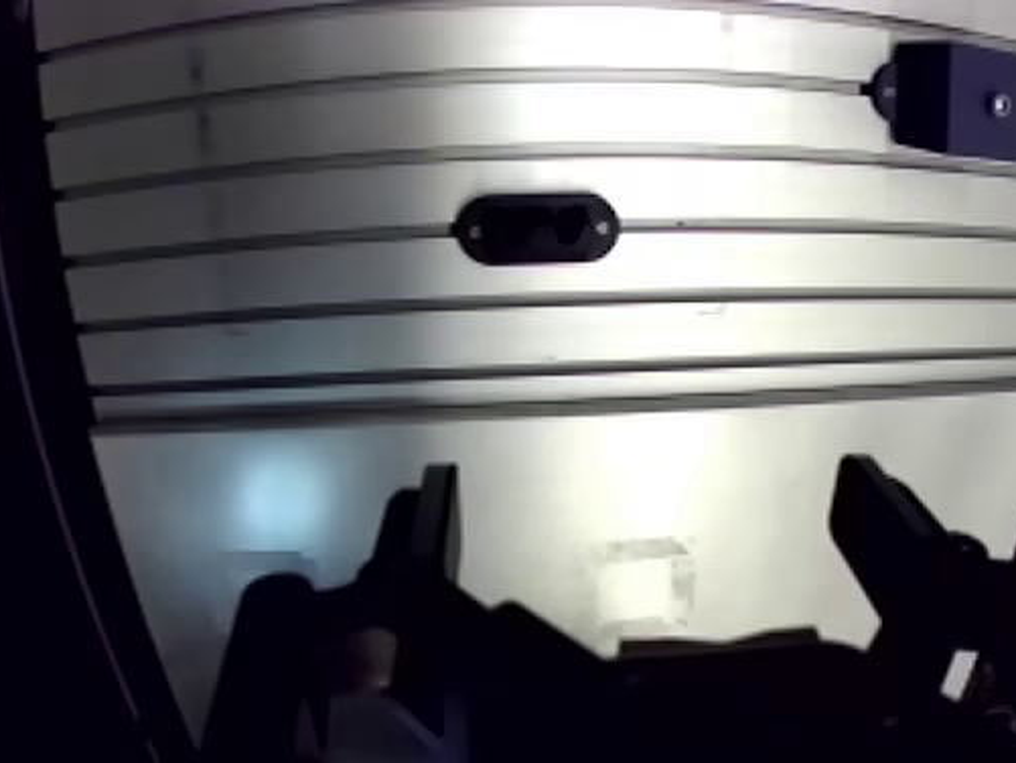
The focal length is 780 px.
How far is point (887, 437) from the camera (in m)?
0.56
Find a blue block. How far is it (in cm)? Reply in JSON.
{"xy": [966, 96], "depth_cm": 40.7}
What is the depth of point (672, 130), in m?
0.48
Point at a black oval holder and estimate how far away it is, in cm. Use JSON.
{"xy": [540, 230], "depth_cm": 47.9}
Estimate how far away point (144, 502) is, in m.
0.55
